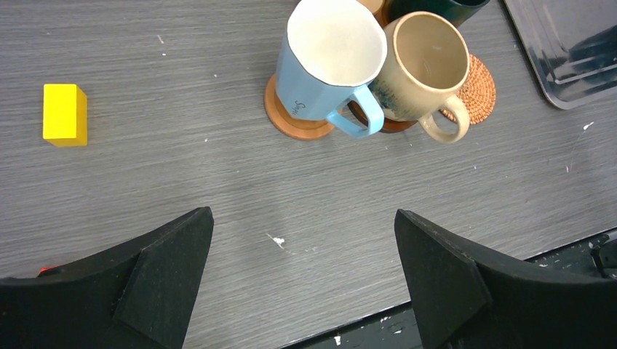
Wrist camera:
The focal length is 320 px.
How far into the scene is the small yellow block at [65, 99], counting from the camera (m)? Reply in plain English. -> From the viewpoint of this photo, the small yellow block at [65, 99] is 0.273m away.
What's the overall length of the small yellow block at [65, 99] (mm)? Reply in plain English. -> The estimated length of the small yellow block at [65, 99] is 54mm.
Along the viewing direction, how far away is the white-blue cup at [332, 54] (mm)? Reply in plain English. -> From where the picture was taken, the white-blue cup at [332, 54] is about 244mm away.
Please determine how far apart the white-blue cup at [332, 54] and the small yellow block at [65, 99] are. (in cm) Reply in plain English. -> The real-world distance between the white-blue cup at [332, 54] and the small yellow block at [65, 99] is approximately 23.6cm.
